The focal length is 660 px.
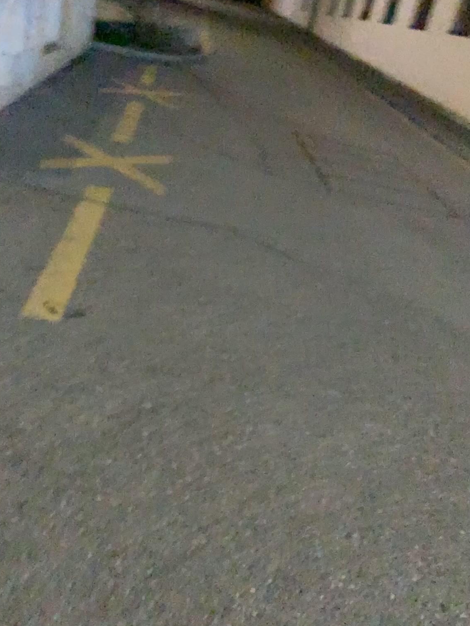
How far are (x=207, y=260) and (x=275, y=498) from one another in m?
1.77

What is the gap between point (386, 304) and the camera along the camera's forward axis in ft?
11.8

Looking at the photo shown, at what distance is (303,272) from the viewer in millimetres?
3707

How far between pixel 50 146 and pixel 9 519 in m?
3.50

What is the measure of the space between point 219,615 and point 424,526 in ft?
2.55

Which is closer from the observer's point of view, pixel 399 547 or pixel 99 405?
pixel 399 547

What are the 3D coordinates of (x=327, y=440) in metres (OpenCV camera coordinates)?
(0.33, 0.45, 2.34)

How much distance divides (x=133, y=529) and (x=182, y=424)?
1.65 feet

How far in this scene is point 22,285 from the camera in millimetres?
2791

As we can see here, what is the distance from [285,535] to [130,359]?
933mm

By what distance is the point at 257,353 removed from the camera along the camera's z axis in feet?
9.03

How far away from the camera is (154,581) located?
163 centimetres

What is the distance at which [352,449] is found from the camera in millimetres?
2324

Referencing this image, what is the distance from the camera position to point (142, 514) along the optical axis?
5.96ft

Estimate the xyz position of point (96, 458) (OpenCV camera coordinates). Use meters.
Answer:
(-0.41, 0.43, 1.97)

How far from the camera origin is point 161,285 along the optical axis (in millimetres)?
3126

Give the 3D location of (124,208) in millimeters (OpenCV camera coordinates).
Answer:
(-658, -623, 3939)

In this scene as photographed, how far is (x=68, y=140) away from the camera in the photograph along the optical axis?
4888 millimetres

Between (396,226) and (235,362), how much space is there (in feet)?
8.95
